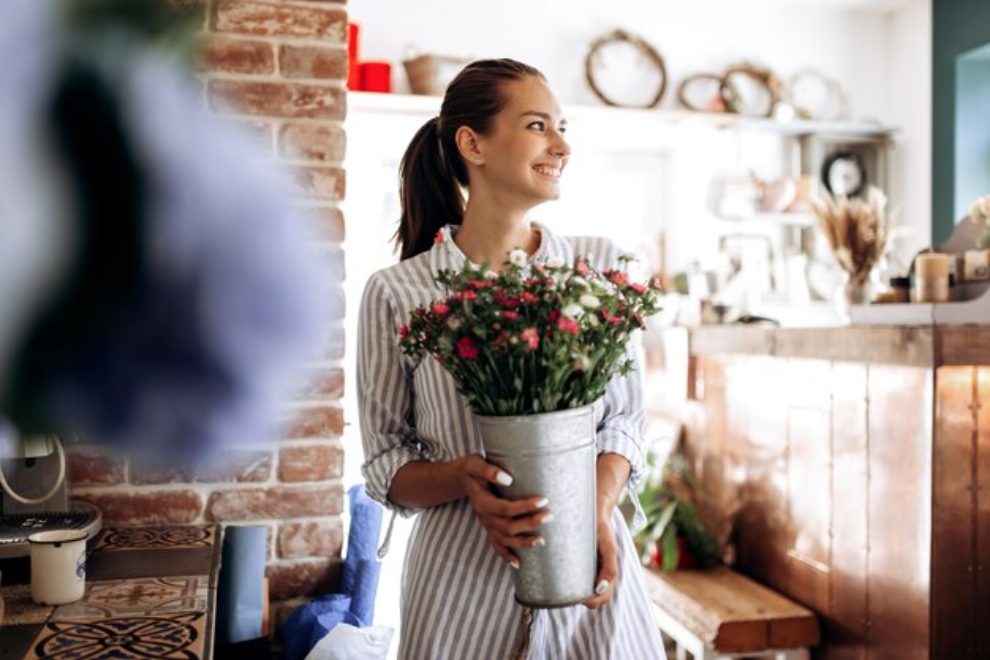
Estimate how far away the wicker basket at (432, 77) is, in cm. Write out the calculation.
Opposite edges: (402, 61), (466, 65)
Physical size: about 27.3 cm
Size in the image = sqrt((466 - 402)^2 + (65 - 61)^2) = 64 px
Focal length: about 940 px
Depth = focal length * physical size / size in the image = 940 * 27.3 / 64 = 401.0 cm
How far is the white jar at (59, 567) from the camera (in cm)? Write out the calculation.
Opposite edges: (57, 529), (57, 605)
Physical size: about 9.1 cm
Size in the image = 605 - 529 = 76 px
Depth = focal length * physical size / size in the image = 940 * 9.1 / 76 = 112.6 cm
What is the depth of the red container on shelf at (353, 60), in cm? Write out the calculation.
Opposite edges: (354, 22), (351, 90)
Physical size: about 27.6 cm
Size in the image = sqrt((354 - 351)^2 + (90 - 22)^2) = 68 px
Depth = focal length * physical size / size in the image = 940 * 27.6 / 68 = 381.5 cm
